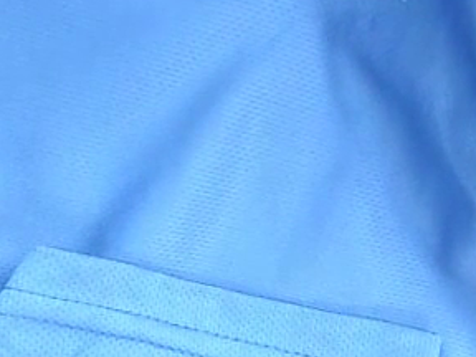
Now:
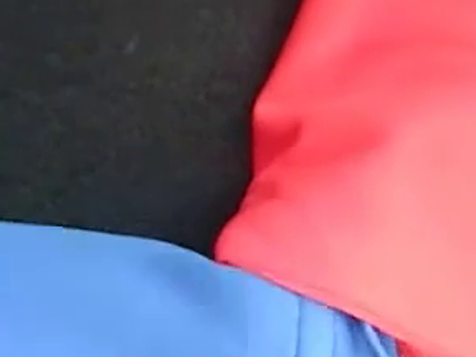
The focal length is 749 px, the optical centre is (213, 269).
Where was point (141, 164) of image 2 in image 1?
out of view
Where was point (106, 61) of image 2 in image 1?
out of view
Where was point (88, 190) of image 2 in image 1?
out of view
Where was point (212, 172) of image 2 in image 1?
out of view
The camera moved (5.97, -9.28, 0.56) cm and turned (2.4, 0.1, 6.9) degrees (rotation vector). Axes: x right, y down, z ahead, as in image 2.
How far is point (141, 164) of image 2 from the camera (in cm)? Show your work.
Same point in image 1: out of view, so can't triangulate
Estimated depth ≈ 17.4 cm
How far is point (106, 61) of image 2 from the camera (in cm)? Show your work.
Same point in image 1: out of view, so can't triangulate
Estimated depth ≈ 17.0 cm
